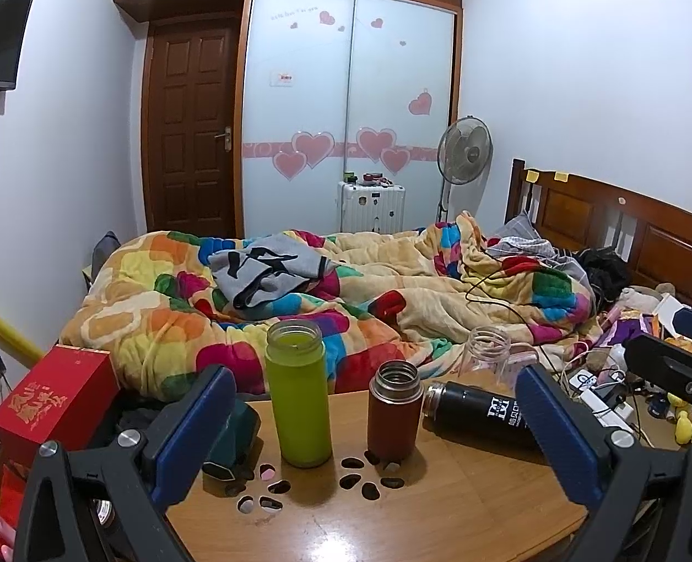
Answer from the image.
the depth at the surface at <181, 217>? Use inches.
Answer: Its depth is about 106.0 inches.
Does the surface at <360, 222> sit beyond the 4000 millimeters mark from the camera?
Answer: no
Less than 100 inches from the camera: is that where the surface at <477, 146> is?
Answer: yes
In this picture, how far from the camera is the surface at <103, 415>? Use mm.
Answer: About 484 millimeters from the camera.
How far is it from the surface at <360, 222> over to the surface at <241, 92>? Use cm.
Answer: They're about 116.3 centimeters apart.
